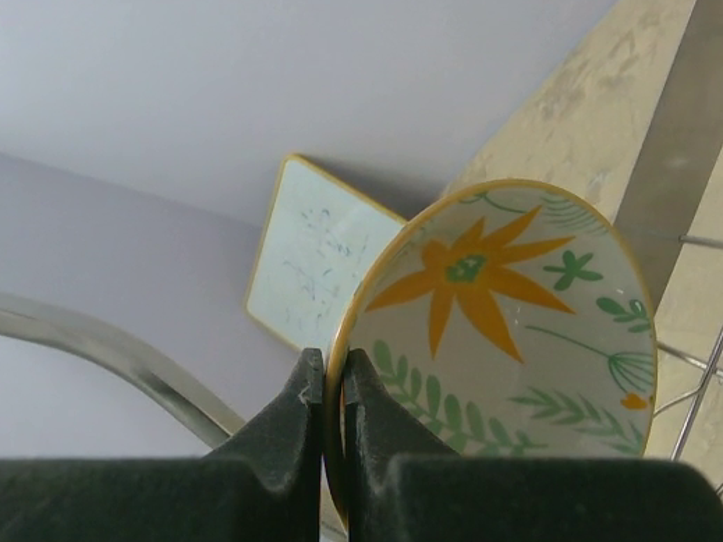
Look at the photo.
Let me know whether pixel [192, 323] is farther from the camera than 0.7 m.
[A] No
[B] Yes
[B] Yes
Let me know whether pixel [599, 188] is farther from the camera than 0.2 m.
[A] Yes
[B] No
[A] Yes
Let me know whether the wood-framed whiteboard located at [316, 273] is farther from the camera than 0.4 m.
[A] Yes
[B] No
[A] Yes
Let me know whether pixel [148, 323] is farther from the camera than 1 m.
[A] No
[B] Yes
[A] No
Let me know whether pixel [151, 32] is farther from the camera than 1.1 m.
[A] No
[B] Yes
[A] No
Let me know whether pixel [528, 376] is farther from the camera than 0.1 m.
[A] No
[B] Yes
[B] Yes
